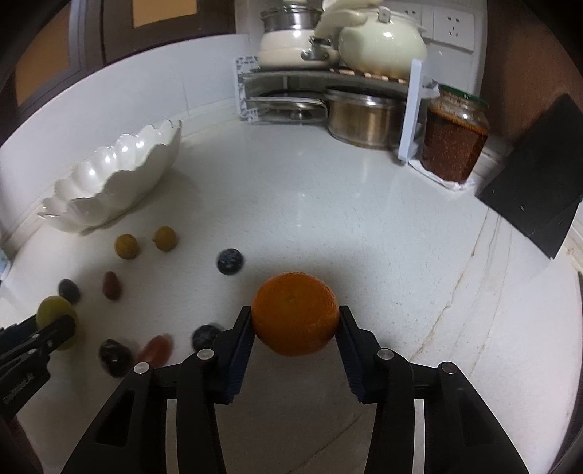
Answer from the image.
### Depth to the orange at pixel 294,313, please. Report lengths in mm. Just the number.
93

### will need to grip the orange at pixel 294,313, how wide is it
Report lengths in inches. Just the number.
1.6

